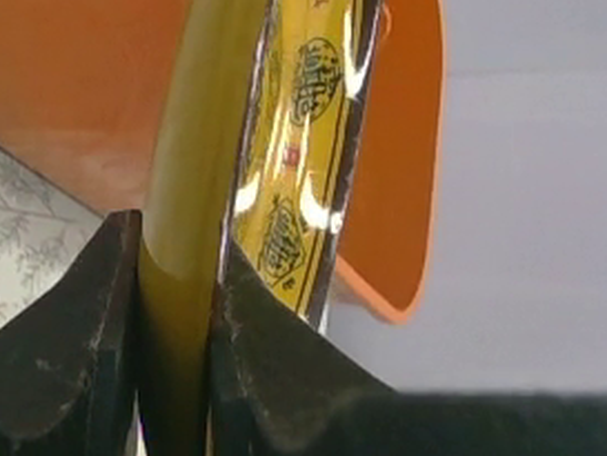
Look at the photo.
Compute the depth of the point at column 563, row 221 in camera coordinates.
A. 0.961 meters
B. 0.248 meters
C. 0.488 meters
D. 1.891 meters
A

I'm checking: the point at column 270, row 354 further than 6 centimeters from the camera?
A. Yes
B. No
A

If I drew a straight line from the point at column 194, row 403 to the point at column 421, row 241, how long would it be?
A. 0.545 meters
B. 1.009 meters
A

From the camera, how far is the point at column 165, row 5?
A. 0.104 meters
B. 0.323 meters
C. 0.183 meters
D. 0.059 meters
B

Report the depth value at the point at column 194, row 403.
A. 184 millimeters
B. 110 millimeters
B

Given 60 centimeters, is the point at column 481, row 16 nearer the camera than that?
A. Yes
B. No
B

